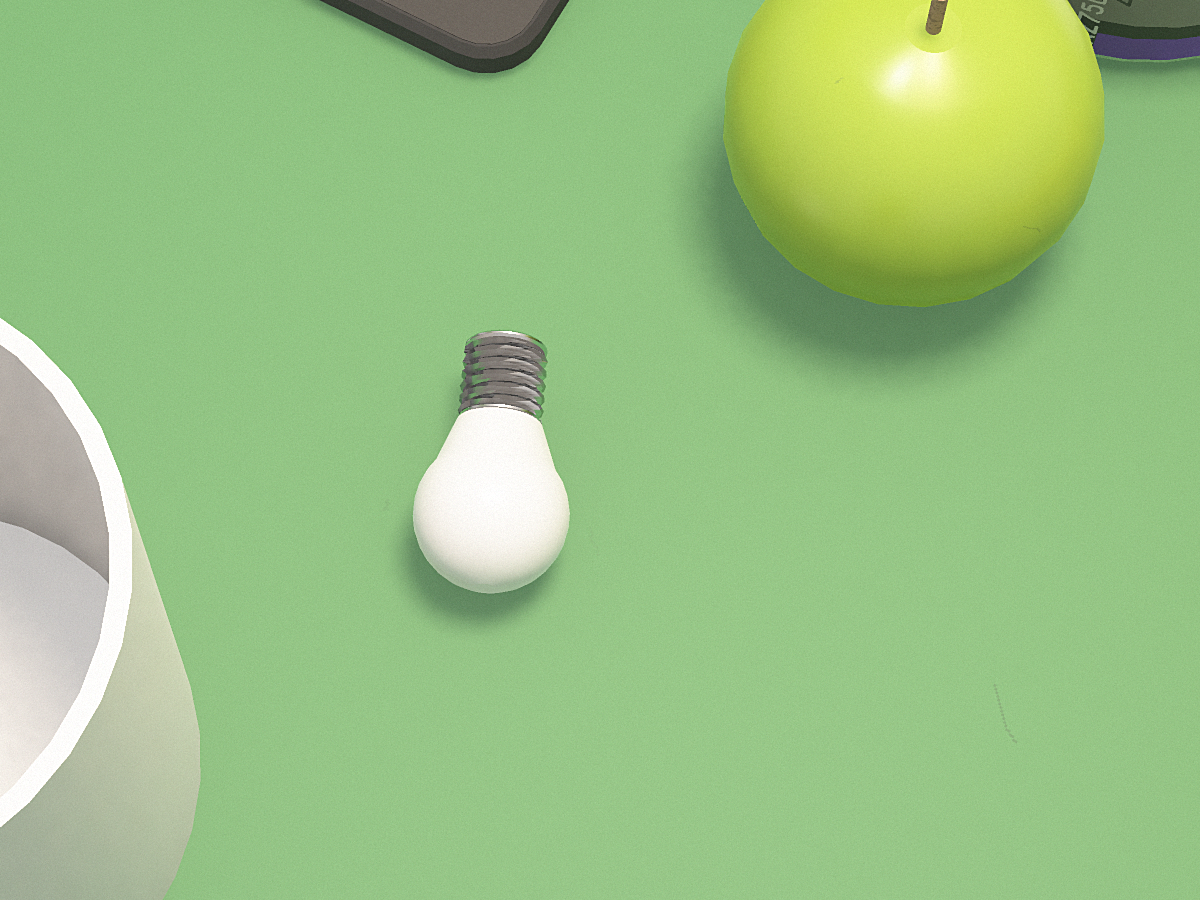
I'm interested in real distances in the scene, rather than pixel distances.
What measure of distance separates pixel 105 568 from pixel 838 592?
4.64 inches

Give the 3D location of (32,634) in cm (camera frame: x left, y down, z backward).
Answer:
(9.1, 2.9, -49.4)

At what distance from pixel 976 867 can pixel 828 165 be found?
0.11 m

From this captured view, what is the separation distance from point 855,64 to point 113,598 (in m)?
0.15

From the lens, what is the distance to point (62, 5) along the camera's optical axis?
21.40 inches

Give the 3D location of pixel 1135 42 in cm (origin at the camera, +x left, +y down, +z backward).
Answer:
(-9.2, -7.0, -53.2)

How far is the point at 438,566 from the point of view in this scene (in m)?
0.49

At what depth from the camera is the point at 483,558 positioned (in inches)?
19.06

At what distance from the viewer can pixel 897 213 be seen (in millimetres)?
481

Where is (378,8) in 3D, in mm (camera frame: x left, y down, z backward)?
(38, -76, -536)

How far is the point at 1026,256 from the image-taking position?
0.49 m

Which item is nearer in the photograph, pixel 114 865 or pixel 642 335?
pixel 114 865

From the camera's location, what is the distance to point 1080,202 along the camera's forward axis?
1.638 feet

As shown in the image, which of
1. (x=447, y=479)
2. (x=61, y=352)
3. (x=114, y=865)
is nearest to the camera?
(x=114, y=865)

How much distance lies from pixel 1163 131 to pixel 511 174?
11.3cm

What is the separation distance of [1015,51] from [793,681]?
10.6cm

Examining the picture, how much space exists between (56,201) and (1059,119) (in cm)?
17.1

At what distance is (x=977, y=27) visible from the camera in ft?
1.57

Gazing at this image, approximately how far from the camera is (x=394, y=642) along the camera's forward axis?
1.638 feet

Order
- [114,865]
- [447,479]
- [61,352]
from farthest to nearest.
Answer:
[61,352] > [447,479] > [114,865]

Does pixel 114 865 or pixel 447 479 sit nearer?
pixel 114 865

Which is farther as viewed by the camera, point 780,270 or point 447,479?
point 780,270

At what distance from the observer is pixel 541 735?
494 millimetres
